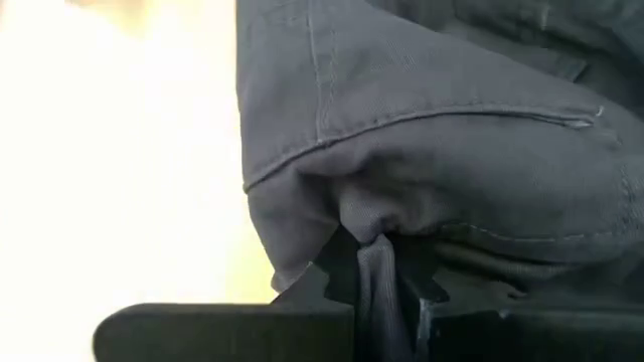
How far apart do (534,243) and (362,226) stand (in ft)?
0.238

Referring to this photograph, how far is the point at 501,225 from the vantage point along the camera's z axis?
4.72 inches

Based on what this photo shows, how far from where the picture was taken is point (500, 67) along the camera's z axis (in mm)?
127

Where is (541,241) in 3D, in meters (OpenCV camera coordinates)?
(0.083, 0.022, 0.124)

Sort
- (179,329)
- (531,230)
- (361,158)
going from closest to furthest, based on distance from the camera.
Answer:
(179,329) < (361,158) < (531,230)

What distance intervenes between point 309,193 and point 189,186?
0.169 m

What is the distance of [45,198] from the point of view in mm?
290

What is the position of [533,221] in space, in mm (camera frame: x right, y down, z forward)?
(78, 14, 121)

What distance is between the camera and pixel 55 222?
28.5cm

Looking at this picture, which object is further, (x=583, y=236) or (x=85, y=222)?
(x=85, y=222)

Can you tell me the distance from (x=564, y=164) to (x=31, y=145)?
15.88 inches

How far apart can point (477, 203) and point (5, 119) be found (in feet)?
1.366

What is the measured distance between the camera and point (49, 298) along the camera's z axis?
0.924 ft

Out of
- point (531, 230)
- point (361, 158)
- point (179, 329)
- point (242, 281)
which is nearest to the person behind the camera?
point (179, 329)

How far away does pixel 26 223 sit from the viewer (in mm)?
295

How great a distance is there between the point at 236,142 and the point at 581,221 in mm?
204

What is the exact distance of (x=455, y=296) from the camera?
6.0cm

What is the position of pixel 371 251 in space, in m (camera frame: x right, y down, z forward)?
(0.012, 0.018, 0.085)

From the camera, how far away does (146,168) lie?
0.857 feet

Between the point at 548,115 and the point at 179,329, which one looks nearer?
the point at 179,329

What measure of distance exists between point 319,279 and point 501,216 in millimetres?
84

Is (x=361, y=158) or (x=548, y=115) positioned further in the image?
(x=548, y=115)

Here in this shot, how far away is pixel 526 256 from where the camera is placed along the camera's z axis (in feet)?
0.410
